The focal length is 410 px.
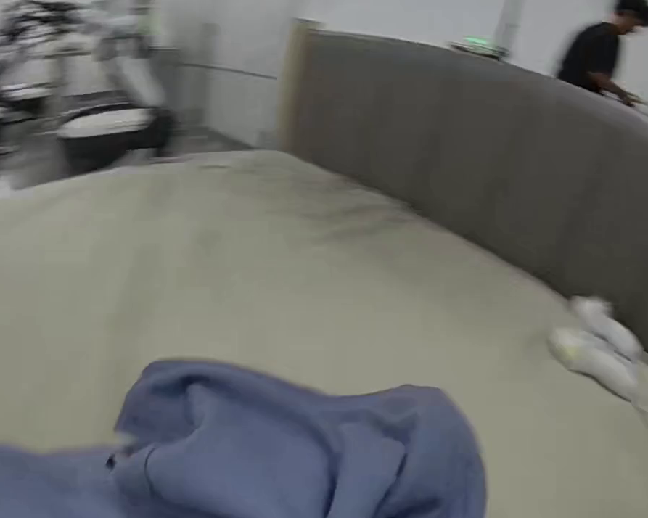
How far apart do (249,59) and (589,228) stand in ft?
8.70

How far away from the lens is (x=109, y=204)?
2.201 feet

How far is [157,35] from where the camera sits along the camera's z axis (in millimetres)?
2996

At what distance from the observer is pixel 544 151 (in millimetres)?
642

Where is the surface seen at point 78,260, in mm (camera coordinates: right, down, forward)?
(-324, -13, 491)

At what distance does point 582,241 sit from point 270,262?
510mm

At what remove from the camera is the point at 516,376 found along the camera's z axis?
432 mm

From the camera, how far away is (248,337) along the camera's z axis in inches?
15.96

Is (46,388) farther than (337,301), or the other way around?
(337,301)

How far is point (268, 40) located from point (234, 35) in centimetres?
43.0

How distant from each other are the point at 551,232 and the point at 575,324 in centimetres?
16.7

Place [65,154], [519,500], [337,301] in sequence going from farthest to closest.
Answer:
[65,154] → [337,301] → [519,500]

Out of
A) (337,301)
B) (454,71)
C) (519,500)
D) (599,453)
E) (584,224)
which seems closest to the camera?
(519,500)

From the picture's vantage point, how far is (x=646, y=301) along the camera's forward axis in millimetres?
543

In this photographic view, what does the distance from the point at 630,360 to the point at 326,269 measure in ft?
1.58

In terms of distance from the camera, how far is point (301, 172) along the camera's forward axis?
0.98 m

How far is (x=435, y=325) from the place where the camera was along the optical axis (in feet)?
1.62

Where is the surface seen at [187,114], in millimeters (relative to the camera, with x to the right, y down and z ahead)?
(-1172, -1316, 3443)

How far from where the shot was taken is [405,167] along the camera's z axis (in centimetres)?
85.4

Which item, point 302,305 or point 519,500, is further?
point 302,305

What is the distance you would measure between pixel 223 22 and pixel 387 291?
10.047ft

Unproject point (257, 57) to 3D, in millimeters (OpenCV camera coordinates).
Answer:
(-439, -1396, 2636)
